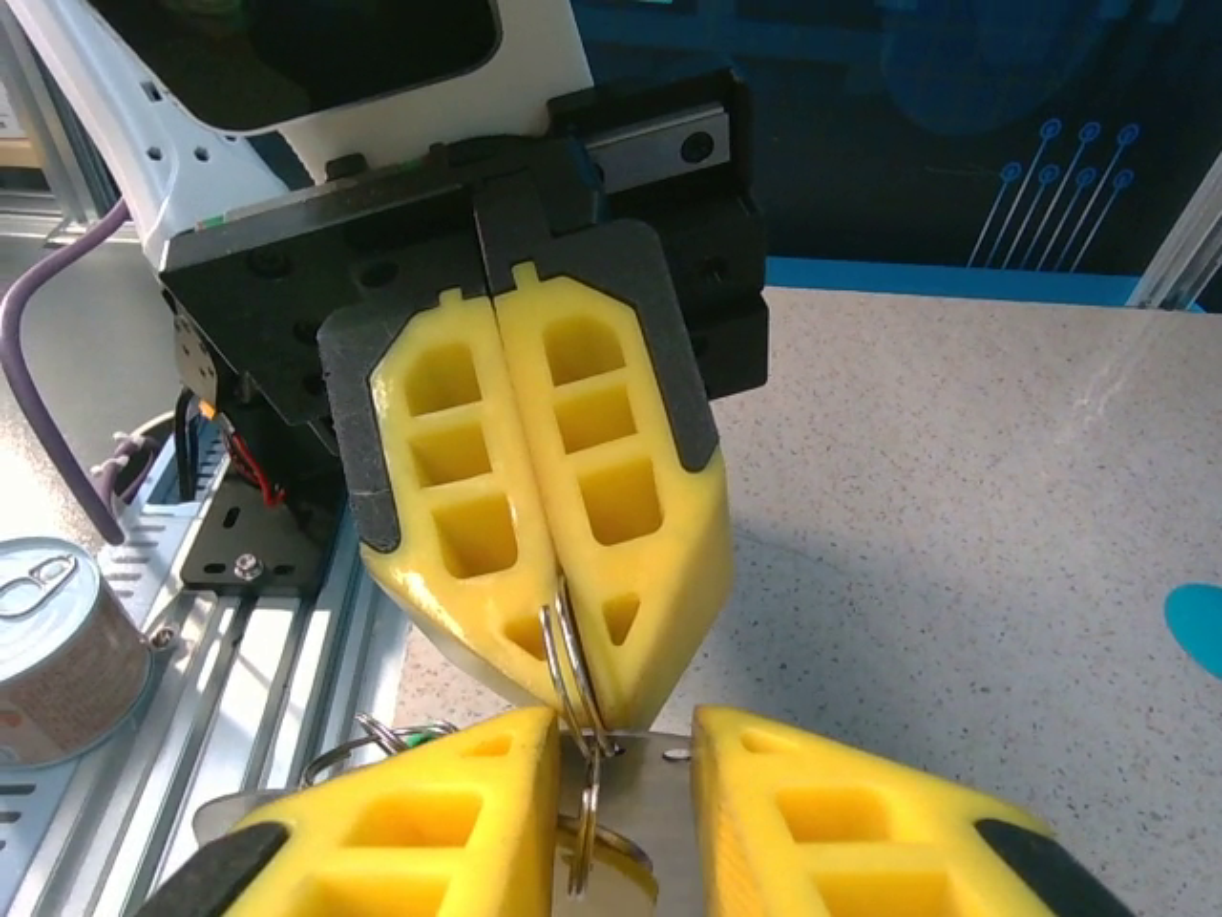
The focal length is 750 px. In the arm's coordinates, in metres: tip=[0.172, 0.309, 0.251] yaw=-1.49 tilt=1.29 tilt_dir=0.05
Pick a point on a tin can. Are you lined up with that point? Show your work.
Tin can: pixel (60, 652)
Spot straight below the gripper: (625, 743)
Gap right in the picture ~ -0.196 m
Gap up in the picture ~ 0.115 m
Picture right, in the arm's axes = (cos(yaw), sin(yaw)) = (cos(-1.49), sin(-1.49)) = (0.081, -0.997)
Picture up, in the arm's axes = (-sin(yaw), cos(yaw)) = (0.997, 0.081)
Move = gap right * picture right + gap up * picture up = -0.196 * (0.081, -0.997) + 0.115 * (0.997, 0.081) = (0.099, 0.205) m
Target = tip + move = (0.172, 0.309) + (0.099, 0.205) = (0.271, 0.514) m
Length of the move = sqrt(0.099**2 + 0.205**2) = 0.228 m
Lined up (within 0.02 m)? 0.228 >= 0.02, so no
